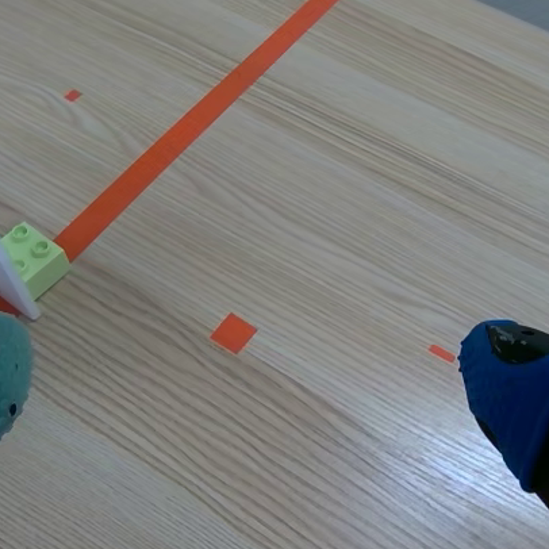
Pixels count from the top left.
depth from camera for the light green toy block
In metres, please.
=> 0.283 meters
